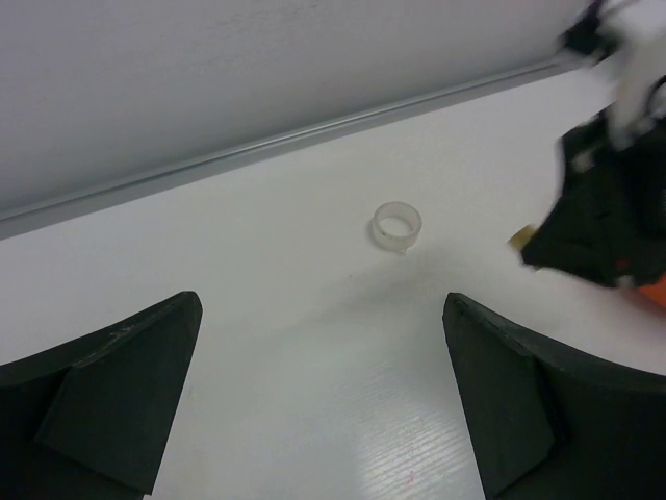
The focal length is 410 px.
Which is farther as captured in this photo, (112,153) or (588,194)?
(112,153)

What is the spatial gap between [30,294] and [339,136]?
1.227ft

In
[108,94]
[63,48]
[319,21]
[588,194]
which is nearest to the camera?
[588,194]

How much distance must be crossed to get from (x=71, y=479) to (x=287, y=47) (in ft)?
1.58

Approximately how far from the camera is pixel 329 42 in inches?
19.05

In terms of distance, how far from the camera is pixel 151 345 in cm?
11.2

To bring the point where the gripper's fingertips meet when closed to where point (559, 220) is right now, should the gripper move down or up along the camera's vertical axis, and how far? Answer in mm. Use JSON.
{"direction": "up", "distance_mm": 39}

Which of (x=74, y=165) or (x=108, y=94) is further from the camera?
(x=74, y=165)

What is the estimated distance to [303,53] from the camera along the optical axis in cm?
48.1

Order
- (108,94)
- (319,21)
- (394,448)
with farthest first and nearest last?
(319,21) → (108,94) → (394,448)

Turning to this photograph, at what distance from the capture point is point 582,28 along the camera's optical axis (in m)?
0.20

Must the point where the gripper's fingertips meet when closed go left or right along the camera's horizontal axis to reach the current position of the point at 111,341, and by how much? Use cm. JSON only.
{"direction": "left", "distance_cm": 4.8}

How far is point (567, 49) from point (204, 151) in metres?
0.43

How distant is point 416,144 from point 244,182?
8.59 inches

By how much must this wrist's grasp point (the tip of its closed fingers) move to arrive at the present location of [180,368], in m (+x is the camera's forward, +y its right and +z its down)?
(-0.016, -0.045, 0.021)

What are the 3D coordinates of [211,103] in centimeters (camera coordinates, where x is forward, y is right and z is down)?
(48.0, -14.7, -18.0)

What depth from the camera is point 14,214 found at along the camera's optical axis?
448 mm

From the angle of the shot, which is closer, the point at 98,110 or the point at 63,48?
the point at 63,48

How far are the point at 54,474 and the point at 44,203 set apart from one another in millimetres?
482

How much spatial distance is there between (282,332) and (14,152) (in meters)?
0.35

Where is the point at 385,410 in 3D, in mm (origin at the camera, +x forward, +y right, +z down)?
(336, 41, 129)

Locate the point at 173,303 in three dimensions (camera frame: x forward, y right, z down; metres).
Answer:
(0.129, -0.052, 0.015)

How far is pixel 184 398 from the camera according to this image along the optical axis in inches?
13.24

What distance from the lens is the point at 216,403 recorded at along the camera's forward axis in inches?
13.19

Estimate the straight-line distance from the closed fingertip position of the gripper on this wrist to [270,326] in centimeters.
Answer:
23.5

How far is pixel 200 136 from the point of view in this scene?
1.661 feet

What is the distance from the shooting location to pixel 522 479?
88 mm
